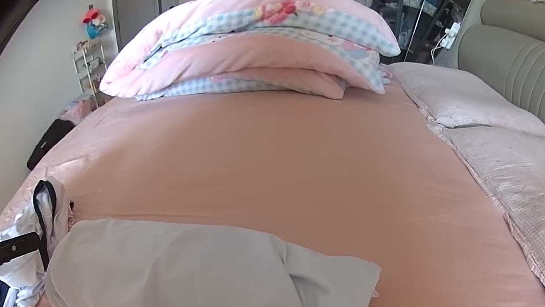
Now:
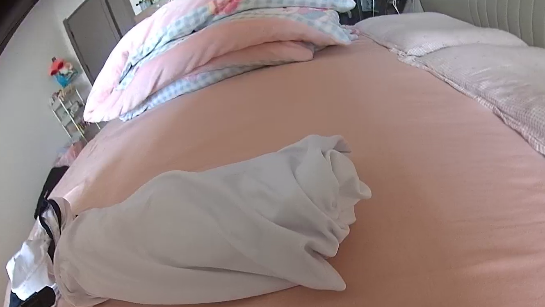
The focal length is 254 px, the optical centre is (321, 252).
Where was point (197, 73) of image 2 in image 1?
[224, 77]
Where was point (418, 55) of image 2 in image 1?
[447, 125]
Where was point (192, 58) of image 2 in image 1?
[224, 61]
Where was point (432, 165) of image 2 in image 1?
[435, 279]
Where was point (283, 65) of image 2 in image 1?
[311, 96]
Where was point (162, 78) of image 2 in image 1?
[187, 72]
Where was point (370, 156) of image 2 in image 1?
[382, 256]
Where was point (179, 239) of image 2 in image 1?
out of view
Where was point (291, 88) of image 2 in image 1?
[316, 132]
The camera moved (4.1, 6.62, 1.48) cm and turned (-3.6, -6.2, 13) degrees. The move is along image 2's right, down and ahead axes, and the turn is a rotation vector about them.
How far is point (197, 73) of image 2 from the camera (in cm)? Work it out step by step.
In image 1: (224, 77)
Lens distortion: too large to triangulate
Depth ≈ 56.0 cm
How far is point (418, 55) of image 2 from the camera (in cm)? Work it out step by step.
In image 1: (447, 125)
Lens distortion: too large to triangulate
Depth ≈ 42.3 cm
